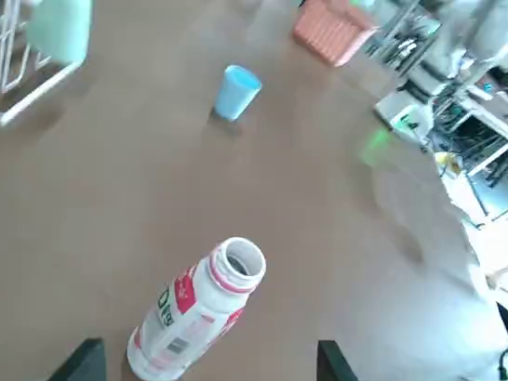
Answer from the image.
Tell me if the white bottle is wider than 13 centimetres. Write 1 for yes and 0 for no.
0
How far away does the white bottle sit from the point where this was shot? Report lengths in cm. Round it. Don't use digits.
twenty-seven centimetres
